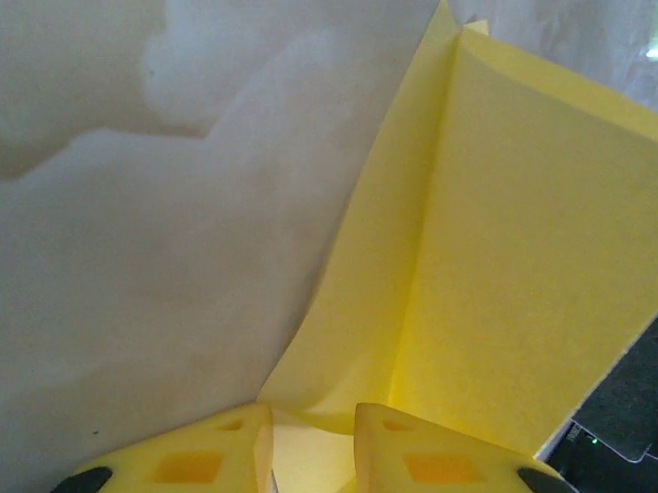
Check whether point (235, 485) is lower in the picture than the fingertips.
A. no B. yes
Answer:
B. yes
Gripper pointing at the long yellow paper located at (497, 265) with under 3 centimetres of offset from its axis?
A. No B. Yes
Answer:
A. No
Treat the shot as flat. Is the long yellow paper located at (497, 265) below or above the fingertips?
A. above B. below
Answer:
A. above
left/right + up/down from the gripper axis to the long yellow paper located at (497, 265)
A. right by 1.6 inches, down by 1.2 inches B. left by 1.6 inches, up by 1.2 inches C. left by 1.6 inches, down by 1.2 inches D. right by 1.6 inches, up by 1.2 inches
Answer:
D. right by 1.6 inches, up by 1.2 inches
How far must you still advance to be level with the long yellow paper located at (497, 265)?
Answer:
0.6 inches.
